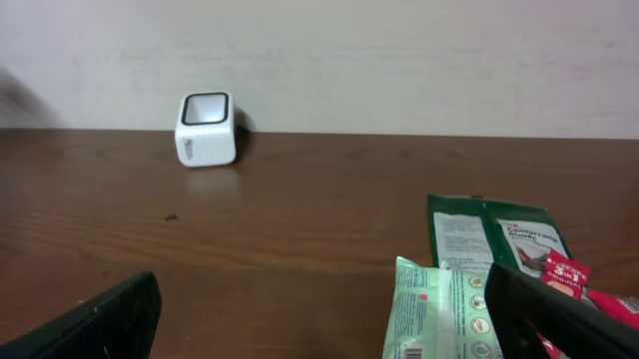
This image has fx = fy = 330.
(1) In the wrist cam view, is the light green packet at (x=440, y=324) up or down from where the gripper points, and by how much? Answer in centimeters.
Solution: 12.8 centimeters down
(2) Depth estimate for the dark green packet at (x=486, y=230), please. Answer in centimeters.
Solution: 34.8 centimeters
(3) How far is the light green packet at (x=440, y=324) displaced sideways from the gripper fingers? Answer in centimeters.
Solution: 9.2 centimeters right
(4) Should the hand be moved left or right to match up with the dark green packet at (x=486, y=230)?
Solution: Right
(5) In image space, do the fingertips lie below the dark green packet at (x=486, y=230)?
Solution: Yes
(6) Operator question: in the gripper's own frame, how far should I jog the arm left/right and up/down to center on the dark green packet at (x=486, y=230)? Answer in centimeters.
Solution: 18.2 centimeters right; 12.5 centimeters down
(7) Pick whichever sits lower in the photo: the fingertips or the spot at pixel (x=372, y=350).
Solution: The spot at pixel (x=372, y=350)
